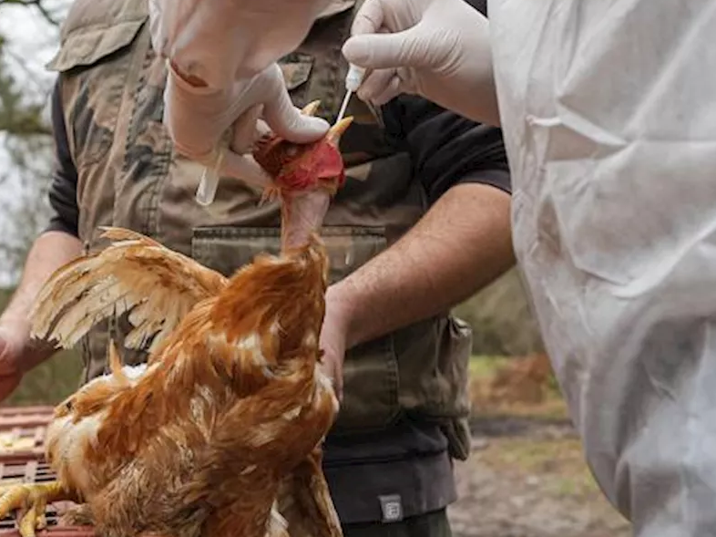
- Please report the distance between the lens and the camouflage vest.
- 1.62 m
- Work out how far the camouflage vest at (237, 213) is from the white latex glove at (233, 120).
- 0.27 m
- Can you estimate how far the surface at (404, 139) is from the surface at (101, 209)?
- 0.31 m
- Estimate the distance between the camera and the white latex glove at (233, 120).
- 1.35 m
- Which lies at the greater depth: the surface at (184, 511) or the surface at (675, 418)?
- the surface at (184, 511)
- i need the depth for the surface at (101, 209)
- 1.72 m
- What's the distance to the surface at (404, 139) from the camera position?
- 1.65 m
